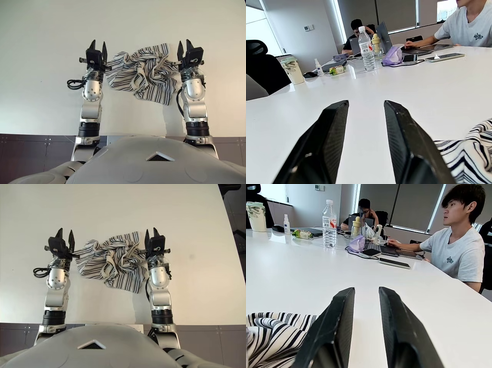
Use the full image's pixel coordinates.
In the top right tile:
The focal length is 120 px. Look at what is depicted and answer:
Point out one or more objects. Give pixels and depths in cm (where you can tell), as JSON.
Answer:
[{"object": "water bottle", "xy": [366, 48]}, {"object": "striped cloth", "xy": [466, 152], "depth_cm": 11.8}, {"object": "paper cup", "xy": [292, 69], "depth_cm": 70.9}, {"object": "small spray bottle", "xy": [317, 66], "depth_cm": 81.8}]

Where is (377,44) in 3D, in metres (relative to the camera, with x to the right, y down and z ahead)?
(0.057, -0.440, 0.940)

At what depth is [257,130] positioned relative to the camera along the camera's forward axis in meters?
0.314

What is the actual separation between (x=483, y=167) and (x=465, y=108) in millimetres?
164

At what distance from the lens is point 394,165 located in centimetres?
7.1

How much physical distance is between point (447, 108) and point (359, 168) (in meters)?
0.206

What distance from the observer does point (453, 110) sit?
235 mm

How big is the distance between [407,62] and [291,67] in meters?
0.688

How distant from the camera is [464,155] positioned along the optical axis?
11.8 cm

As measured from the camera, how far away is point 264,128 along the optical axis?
1.044 ft

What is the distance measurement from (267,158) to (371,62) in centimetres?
58.3

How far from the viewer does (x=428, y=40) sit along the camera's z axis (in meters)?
1.134

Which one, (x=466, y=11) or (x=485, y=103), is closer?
(x=485, y=103)

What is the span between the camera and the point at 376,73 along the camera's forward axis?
0.621 metres

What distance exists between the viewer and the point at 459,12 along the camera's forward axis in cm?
85.0

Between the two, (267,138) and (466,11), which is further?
(466,11)

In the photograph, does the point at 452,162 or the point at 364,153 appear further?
the point at 364,153

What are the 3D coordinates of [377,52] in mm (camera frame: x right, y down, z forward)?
(62, -383, 961)
